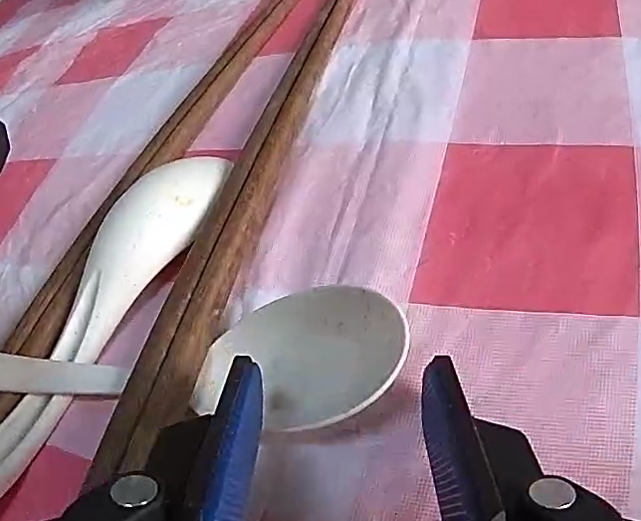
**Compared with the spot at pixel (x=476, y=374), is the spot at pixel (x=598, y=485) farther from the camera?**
no

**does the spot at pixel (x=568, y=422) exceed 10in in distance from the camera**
no

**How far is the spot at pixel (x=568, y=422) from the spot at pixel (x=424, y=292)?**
2.0in

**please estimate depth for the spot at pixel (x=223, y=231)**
6.8in

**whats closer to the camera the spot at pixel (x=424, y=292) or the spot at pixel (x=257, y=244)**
the spot at pixel (x=424, y=292)

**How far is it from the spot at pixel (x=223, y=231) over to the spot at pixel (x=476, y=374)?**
3.2in

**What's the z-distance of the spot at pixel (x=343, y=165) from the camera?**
7.5in

